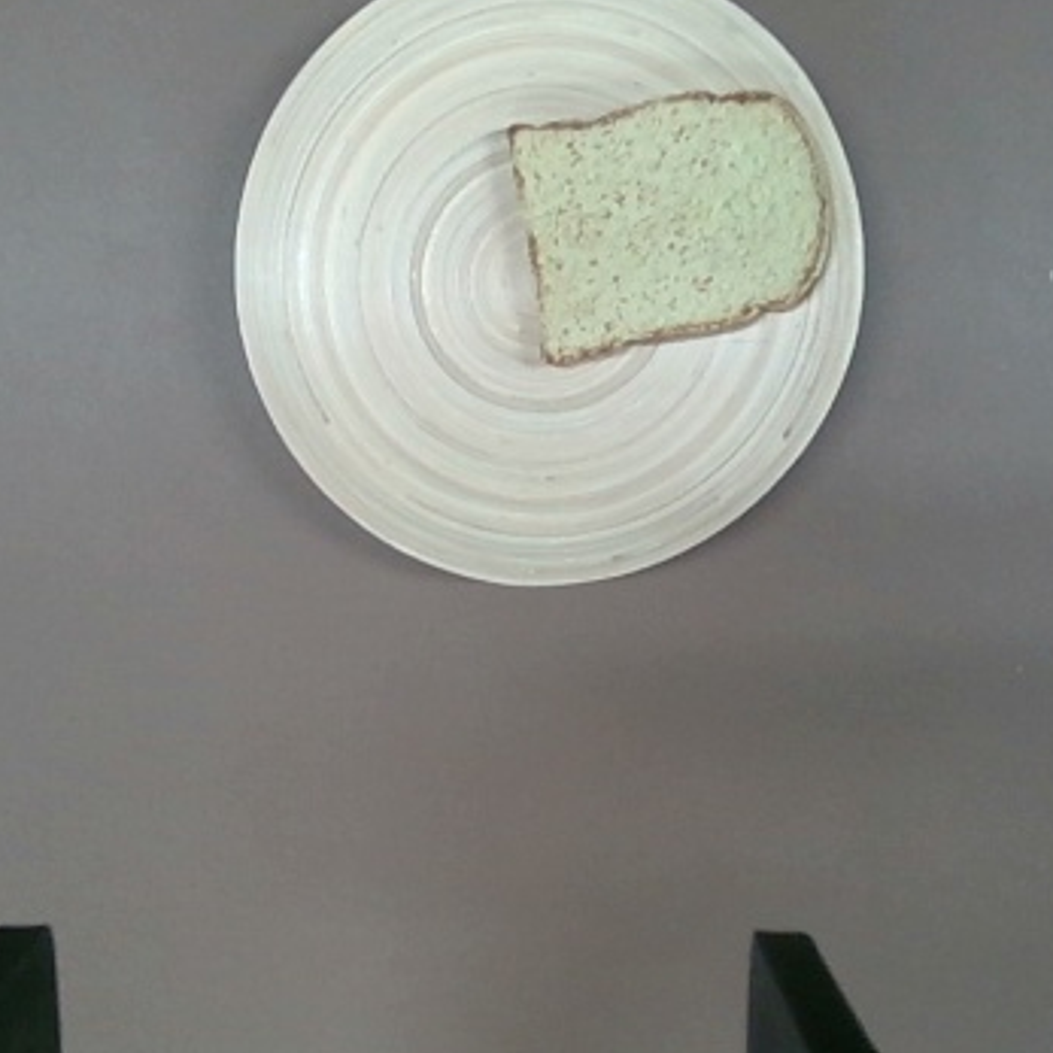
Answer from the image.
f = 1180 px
In real life, the one that is shorter in length out of the plate @ <505, 465> and the bread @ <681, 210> is the bread.
To place the bread at the plate @ <505, 465>, the robot would have to move it horizontally to the left in the image.
Toward the plate @ <505, 465>, the bread must move in the image in this vertical direction: down.
